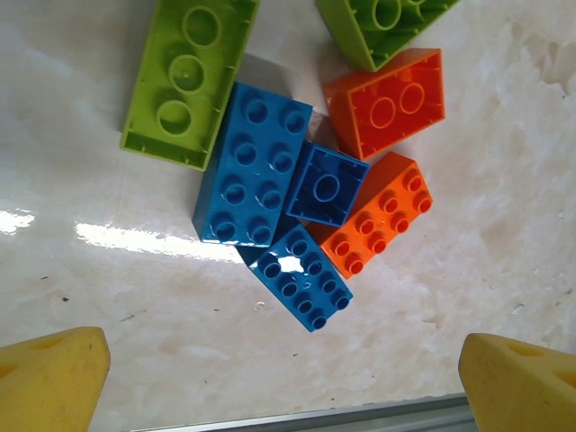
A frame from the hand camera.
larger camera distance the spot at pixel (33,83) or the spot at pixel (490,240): spot at pixel (490,240)
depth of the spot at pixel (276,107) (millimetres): 133
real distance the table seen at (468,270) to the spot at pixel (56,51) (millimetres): 279
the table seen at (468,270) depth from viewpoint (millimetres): 266
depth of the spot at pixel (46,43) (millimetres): 114
